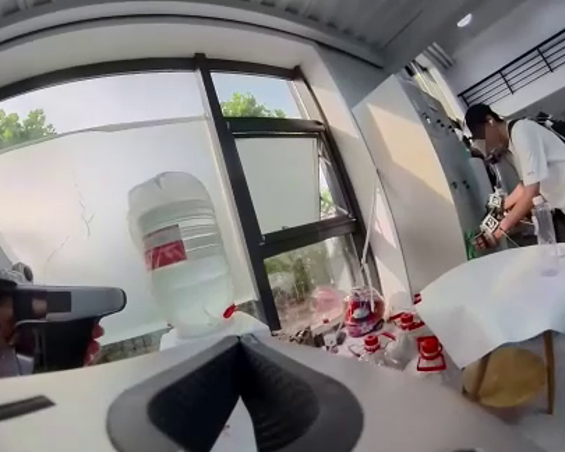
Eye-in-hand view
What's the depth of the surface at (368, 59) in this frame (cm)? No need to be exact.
Approximately 211 cm
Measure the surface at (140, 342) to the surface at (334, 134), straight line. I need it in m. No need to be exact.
Approximately 2.00 m
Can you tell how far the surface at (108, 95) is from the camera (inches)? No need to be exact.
Approximately 38 in
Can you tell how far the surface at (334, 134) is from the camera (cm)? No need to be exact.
Approximately 170 cm
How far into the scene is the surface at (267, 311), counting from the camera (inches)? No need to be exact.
Approximately 45 in
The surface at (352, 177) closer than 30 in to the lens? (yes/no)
No
